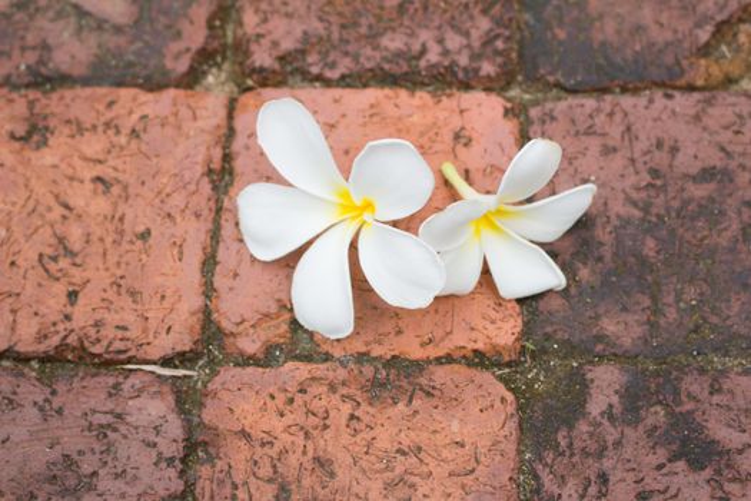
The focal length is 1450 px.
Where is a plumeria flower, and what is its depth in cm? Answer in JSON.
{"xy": [338, 218], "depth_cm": 47.7}
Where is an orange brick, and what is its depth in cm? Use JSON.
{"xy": [346, 135], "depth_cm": 51.3}
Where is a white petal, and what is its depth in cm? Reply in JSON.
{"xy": [325, 284], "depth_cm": 46.8}
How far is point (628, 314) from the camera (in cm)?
48.8
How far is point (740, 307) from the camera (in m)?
0.488
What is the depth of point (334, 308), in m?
0.466
